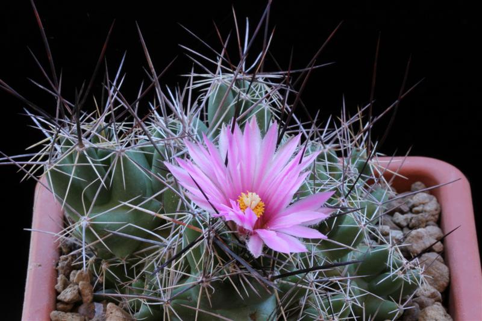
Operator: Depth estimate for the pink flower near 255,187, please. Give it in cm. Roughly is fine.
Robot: 25 cm.
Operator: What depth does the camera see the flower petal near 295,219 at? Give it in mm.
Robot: 239 mm.
